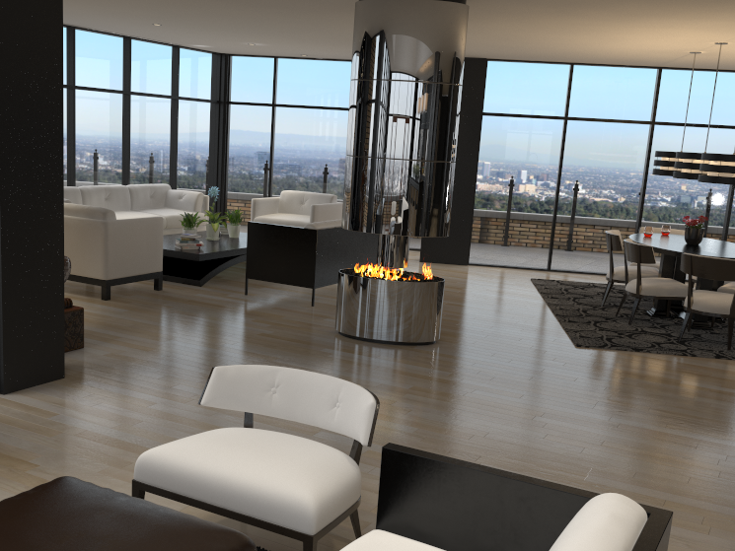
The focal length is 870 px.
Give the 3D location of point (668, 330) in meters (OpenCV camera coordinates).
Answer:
(2.84, 0.53, 8.37)

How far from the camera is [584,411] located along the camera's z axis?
18.5 feet

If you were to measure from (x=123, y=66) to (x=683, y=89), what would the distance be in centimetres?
723

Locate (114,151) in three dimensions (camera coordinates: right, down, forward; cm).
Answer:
(-332, -163, 1139)

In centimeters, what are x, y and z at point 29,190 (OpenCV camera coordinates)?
(-200, -50, 510)

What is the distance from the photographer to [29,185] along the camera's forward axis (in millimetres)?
5091

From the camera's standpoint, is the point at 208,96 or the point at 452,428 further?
the point at 208,96

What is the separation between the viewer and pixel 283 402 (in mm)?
3590

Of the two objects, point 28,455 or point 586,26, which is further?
point 586,26

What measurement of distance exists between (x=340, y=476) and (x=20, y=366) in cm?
287

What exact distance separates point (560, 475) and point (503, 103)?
806 cm

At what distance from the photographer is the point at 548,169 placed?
1185cm

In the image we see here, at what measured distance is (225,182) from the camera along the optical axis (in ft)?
44.1

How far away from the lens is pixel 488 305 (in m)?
9.17

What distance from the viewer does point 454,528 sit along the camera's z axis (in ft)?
8.13

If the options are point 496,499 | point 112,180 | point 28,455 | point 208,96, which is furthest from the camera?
point 208,96

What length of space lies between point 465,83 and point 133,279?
5.49 meters

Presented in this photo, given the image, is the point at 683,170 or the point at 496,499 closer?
the point at 496,499

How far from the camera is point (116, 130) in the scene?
11384 mm

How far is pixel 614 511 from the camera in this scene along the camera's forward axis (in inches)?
82.4

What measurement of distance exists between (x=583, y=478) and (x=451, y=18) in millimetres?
3765

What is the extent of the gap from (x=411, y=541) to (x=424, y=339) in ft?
15.2

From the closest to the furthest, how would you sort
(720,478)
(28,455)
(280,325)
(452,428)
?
(28,455) → (720,478) → (452,428) → (280,325)
